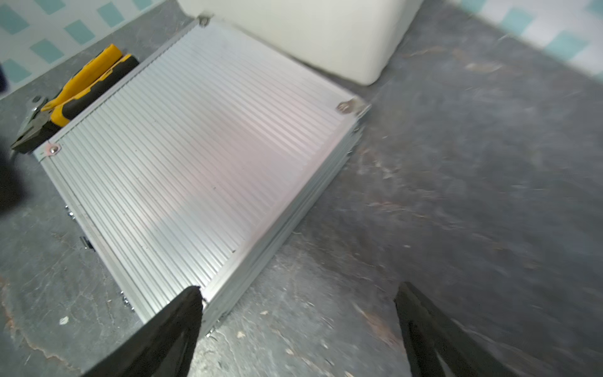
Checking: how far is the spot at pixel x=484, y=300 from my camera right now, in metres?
Approximately 0.165 metres

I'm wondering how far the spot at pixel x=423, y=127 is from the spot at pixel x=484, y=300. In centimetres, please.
Approximately 15.3 centimetres

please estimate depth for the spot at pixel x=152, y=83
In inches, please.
Approximately 8.0 inches

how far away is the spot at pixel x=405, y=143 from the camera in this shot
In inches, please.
Approximately 8.6 inches

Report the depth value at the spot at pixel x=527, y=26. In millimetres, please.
Approximately 275 millimetres

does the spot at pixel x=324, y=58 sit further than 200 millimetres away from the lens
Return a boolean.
True

